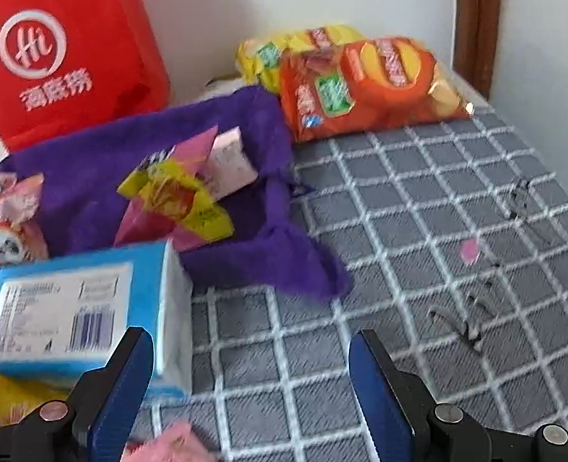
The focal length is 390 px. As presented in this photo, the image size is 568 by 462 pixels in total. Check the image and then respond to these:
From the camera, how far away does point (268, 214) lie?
0.275 metres

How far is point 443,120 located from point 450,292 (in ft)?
0.689

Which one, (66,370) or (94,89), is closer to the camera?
(66,370)

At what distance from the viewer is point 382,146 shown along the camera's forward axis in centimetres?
36.0

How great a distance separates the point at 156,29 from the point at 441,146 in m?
0.386

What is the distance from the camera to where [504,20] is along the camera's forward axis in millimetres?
451

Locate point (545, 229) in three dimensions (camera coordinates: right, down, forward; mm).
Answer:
(223, -2, 276)

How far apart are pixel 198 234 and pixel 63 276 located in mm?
106

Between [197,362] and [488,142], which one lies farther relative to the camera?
[488,142]

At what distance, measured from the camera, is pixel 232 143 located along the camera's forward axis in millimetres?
360

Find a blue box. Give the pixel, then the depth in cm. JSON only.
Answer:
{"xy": [83, 311], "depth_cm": 20.7}

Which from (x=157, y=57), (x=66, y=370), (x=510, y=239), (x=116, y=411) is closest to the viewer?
(x=116, y=411)

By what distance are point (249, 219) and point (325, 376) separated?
0.140 meters

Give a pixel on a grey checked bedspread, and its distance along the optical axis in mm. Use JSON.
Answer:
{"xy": [402, 248], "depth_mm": 279}

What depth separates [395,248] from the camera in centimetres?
28.0

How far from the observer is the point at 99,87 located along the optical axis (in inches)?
14.86

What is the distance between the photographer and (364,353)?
103 mm

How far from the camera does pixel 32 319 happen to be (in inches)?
8.13

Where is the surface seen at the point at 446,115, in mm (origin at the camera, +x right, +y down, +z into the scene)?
(171, -119, 368)
